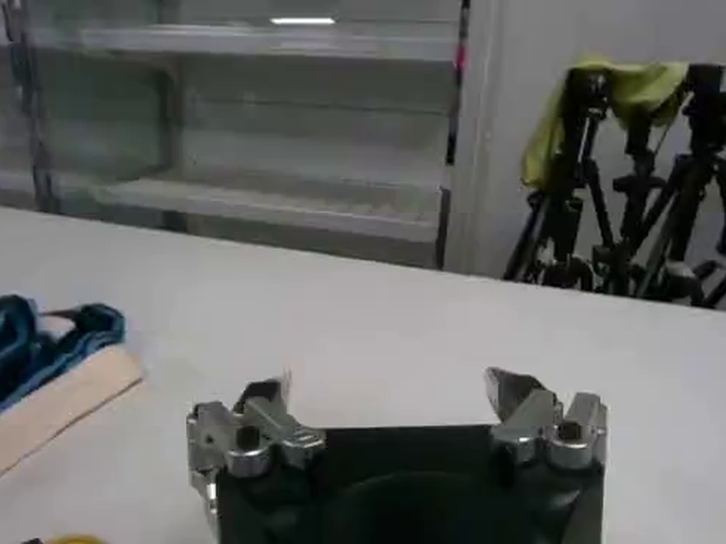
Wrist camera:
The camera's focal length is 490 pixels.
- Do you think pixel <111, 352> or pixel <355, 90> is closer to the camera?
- Pixel <111, 352>
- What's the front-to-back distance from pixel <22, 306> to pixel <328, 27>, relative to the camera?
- Approx. 0.995 meters
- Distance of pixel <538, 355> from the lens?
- Approx. 0.412 meters
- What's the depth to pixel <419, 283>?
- Approx. 0.564 meters
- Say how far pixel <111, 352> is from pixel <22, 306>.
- Approx. 0.067 meters
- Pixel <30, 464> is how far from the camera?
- Approx. 0.276 meters
